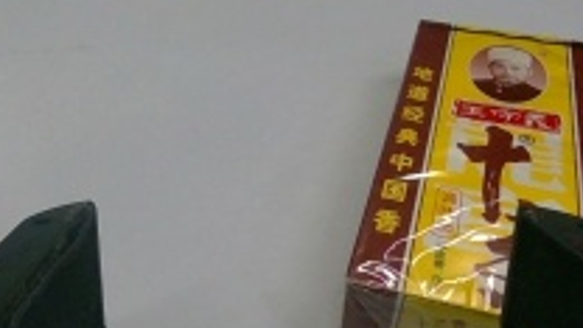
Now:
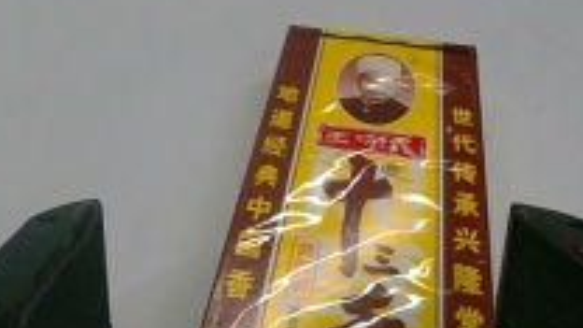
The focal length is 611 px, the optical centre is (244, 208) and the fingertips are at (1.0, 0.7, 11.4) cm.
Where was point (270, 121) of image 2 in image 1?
[407, 95]
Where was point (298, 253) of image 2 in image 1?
[442, 200]
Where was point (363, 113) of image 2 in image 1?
[497, 92]
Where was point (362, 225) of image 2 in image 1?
[503, 182]
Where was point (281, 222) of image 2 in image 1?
[424, 175]
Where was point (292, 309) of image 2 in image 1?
[440, 244]
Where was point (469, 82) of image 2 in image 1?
out of view
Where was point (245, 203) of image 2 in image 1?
[388, 157]
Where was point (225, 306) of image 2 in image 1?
[375, 239]
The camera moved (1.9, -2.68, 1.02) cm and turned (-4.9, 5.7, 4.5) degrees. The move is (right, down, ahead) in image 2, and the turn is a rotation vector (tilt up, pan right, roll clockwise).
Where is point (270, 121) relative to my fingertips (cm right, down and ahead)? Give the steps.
Same point in image 1: (407, 95)
Lens distortion: small
Corrected for the turn = (407, 95) rotated by (4.9, -5.7, -4.5) degrees = (335, 33)
Parallax in y = 33 − 121 = -88 px
Pixels from centre = 33 − 208 = -175 px
Depth = (focal length × move down − pixels from centre × move ahead) / parallax = (611 × (-2.68) − (-175) × 1.02) / (-88) = (-1637.48 − (-178.5)) / (-88) = -1458.98 / (-88) = 16.6 cm
Right of the camera = (x − centre x) × depth / focal length = (270 − 244) × 16.6 / 611 = 0.7 cm
Down from the camera = (y − centre y) × depth / focal length = (121 − 208) × 16.6 / 611 = -2.4 cm
From the fingertips = (right, down, depth) − fingertips = (0.7, -2.4, 16.6) − (1.0, 0.7, 11.4) = (-0.3, -3.1, 5.2) cm
Between the fingers? no
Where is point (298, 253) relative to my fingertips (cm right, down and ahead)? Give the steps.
Same point in image 1: (442, 200)
Lens distortion: small
Corrected for the turn = (442, 200) rotated by (4.9, -5.7, -4.5) degrees = (374, 136)
Parallax in y = 136 − 253 = -117 px
Pixels from centre = 136 − 208 = -72 px
Depth = (focal length × move down − pixels from centre × move ahead) / parallax = (611 × (-2.68) − (-72) × 1.02) / (-117) = (-1637.48 − (-73.44)) / (-117) = -1564.04 / (-117) = 13.4 cm
Right of the camera = (x − centre x) × depth / focal length = (298 − 244) × 13.4 / 611 = 1.2 cm
Down from the camera = (y − centre y) × depth / focal length = (253 − 208) × 13.4 / 611 = 1.0 cm
From the fingertips = (right, down, depth) − fingertips = (1.2, 1.0, 13.4) − (1.0, 0.7, 11.4) = (0.2, 0.3, 2.0) cm
Between the fingers? no
